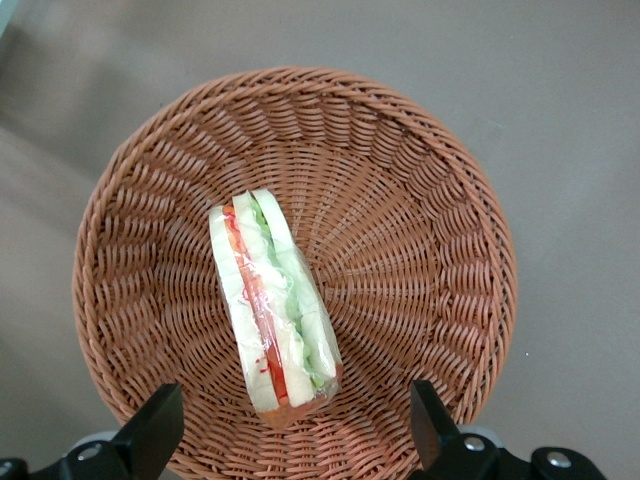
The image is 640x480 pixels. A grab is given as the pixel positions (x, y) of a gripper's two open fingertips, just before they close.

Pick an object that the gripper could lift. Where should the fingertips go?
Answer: [[233, 374], [333, 304]]

